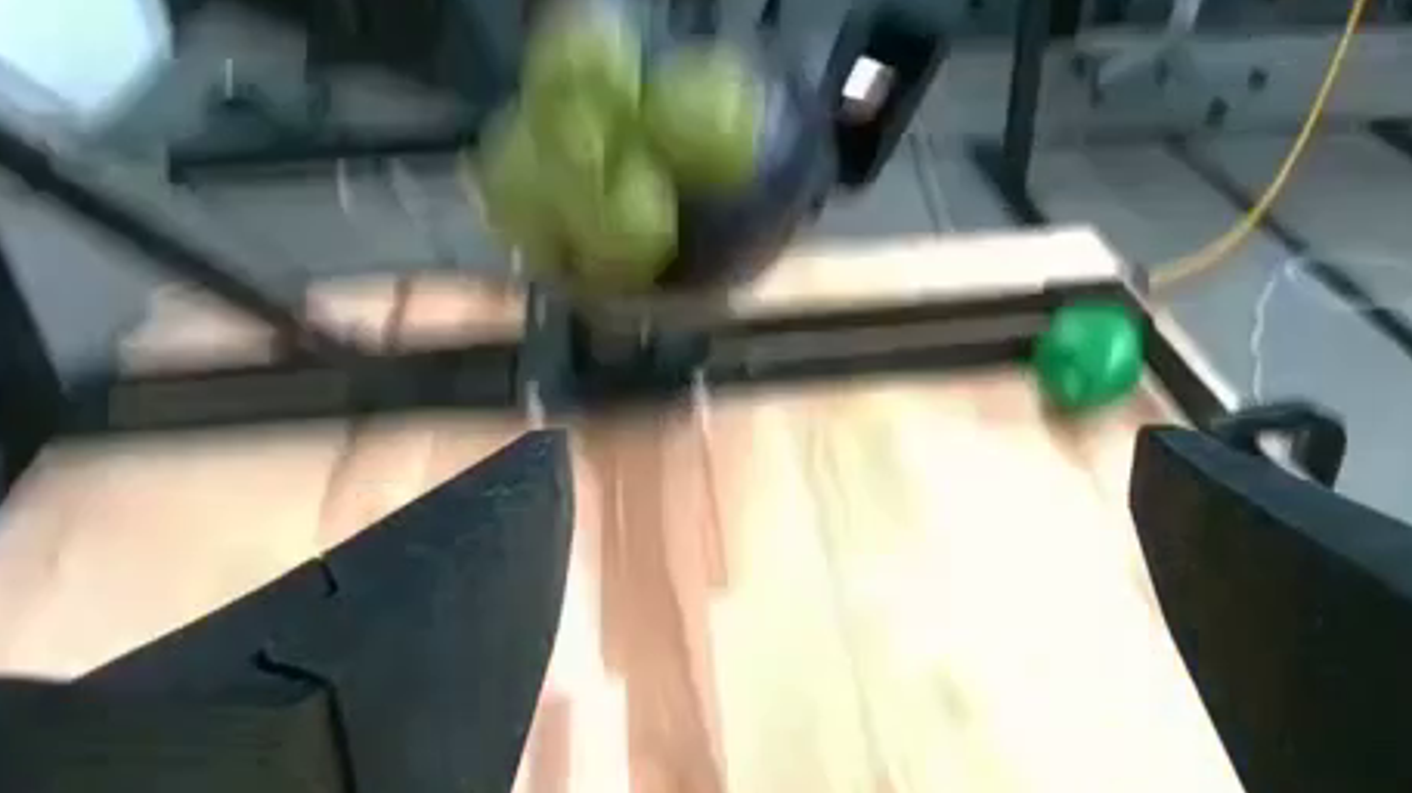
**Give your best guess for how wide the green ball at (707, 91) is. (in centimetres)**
2.2 centimetres.

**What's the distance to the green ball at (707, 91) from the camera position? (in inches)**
7.1 inches.

